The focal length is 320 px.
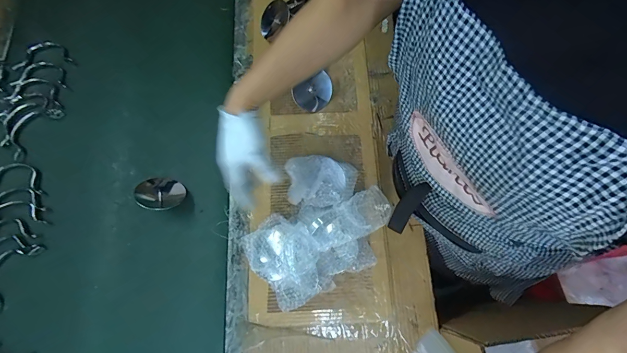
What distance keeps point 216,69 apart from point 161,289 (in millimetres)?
782

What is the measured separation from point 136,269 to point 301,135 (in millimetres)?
396

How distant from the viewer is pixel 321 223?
544 millimetres

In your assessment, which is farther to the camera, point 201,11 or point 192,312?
point 201,11

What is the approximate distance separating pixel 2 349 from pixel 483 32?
789mm

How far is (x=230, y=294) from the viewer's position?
55.9 cm

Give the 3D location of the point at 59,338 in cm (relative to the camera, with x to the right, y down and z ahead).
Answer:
(-42.6, 27.1, 54.2)

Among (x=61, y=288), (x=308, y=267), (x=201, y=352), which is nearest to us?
(x=308, y=267)

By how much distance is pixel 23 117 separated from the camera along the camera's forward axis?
65.3 cm

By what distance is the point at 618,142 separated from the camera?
162 mm

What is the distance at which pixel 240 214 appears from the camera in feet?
1.96

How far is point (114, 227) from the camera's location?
0.59 meters

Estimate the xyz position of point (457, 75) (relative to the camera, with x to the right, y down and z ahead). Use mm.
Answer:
(103, -72, 233)

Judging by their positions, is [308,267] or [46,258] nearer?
[308,267]

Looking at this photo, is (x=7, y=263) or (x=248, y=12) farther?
(x=248, y=12)

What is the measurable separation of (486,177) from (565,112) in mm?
77

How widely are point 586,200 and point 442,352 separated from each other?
428 millimetres

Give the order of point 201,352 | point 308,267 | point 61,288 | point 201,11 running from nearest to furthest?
1. point 308,267
2. point 61,288
3. point 201,352
4. point 201,11

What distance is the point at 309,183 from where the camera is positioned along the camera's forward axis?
557 mm

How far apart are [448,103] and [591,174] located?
10.0 cm

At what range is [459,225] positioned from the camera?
40.6 centimetres

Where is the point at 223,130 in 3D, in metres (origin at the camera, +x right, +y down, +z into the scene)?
(-0.128, -0.065, 0.461)

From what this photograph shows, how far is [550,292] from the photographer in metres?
0.59
